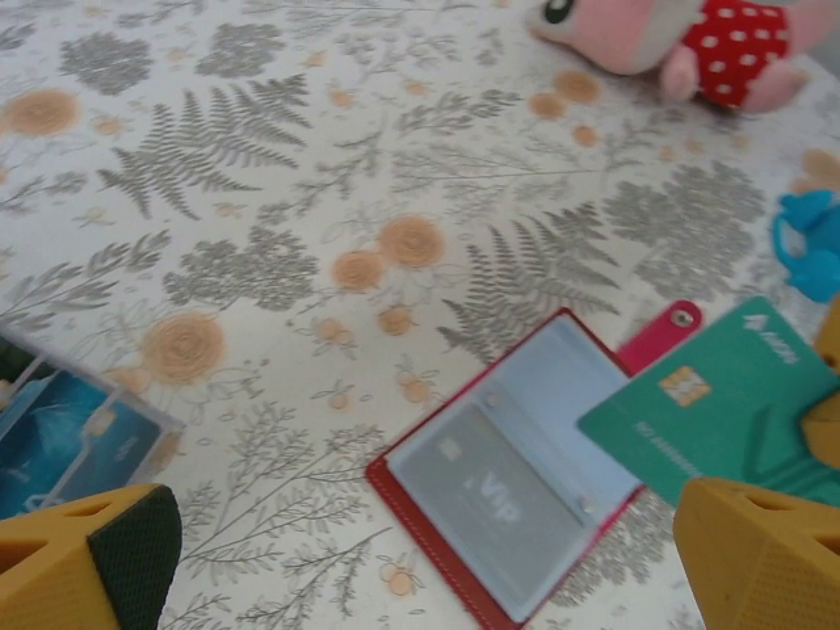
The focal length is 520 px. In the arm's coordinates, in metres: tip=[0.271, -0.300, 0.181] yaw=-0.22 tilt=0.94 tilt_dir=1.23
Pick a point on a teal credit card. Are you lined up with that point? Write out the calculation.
Teal credit card: pixel (718, 407)
Going straight down, the gripper lands at: (368, 557)
Offset right in the picture ≈ 0.079 m
Offset up in the picture ≈ 0.027 m
Picture right, in the arm's axes = (cos(yaw), sin(yaw)) = (cos(-0.22), sin(-0.22)) = (0.976, -0.218)
Picture up, in the arm's axes = (-sin(yaw), cos(yaw)) = (0.218, 0.976)
Move = offset right × picture right + offset up × picture up = 0.079 × (0.976, -0.218) + 0.027 × (0.218, 0.976) = (0.083, 0.009) m
New position = tip + move = (0.271, -0.300) + (0.083, 0.009) = (0.354, -0.291) m
Length of the move = √(0.083² + 0.009²) = 0.083 m
Lined up (within 0.02 m)? 0.083 ≥ 0.02, so no
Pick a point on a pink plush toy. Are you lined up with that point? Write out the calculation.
Pink plush toy: pixel (725, 51)
Going straight down, the gripper lands at: (368, 557)
Offset right in the picture ≈ 0.257 m
Offset up in the picture ≈ 0.349 m
Picture right, in the arm's axes = (cos(yaw), sin(yaw)) = (cos(-0.22), sin(-0.22)) = (0.976, -0.218)
Picture up, in the arm's axes = (-sin(yaw), cos(yaw)) = (0.218, 0.976)
Move = offset right × picture right + offset up × picture up = 0.257 × (0.976, -0.218) + 0.349 × (0.218, 0.976) = (0.327, 0.285) m
New position = tip + move = (0.271, -0.300) + (0.327, 0.285) = (0.598, -0.015) m
Length of the move = √(0.327² + 0.285²) = 0.434 m
Lined up (within 0.02 m)? 0.434 ≥ 0.02, so no
